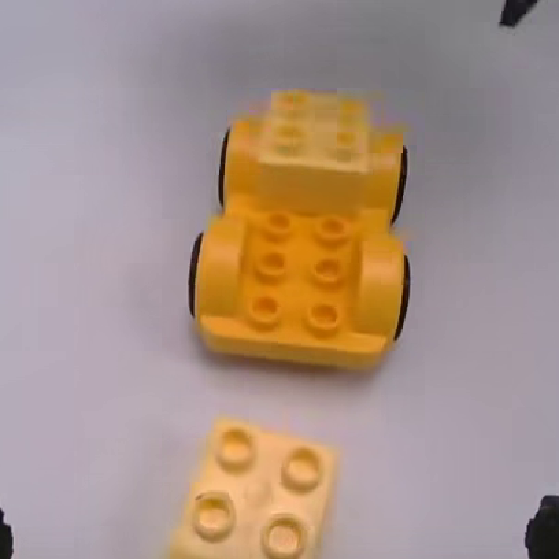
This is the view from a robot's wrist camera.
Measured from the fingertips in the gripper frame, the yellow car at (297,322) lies 9 millimeters right, 12 millimeters up and 61 millimeters forward.
